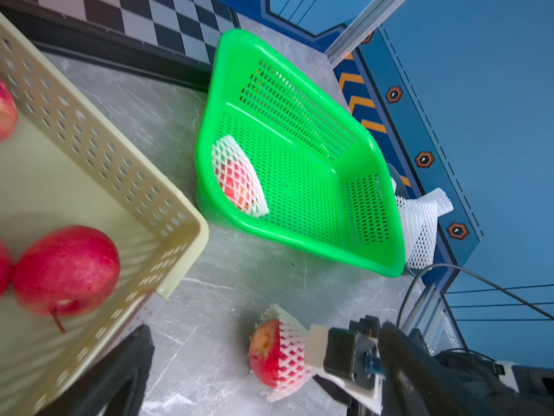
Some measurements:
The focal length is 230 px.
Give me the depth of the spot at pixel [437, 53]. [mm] roughly 609 millimeters
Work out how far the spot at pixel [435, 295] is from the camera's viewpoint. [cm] roughly 67.6 centimeters
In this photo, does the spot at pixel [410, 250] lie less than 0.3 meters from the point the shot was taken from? no
